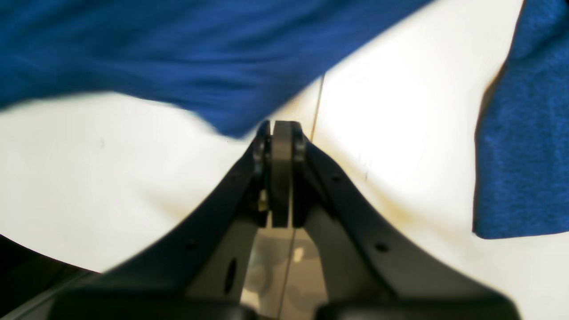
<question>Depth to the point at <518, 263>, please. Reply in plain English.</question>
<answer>The range from the camera to the point at <518, 263> is 14.8 cm.</answer>
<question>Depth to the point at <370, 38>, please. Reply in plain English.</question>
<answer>The range from the camera to the point at <370, 38> is 13.7 cm.</answer>
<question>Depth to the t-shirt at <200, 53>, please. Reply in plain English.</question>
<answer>The range from the camera to the t-shirt at <200, 53> is 14.8 cm.</answer>
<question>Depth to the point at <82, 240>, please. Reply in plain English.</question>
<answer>The range from the camera to the point at <82, 240> is 18.1 cm.</answer>
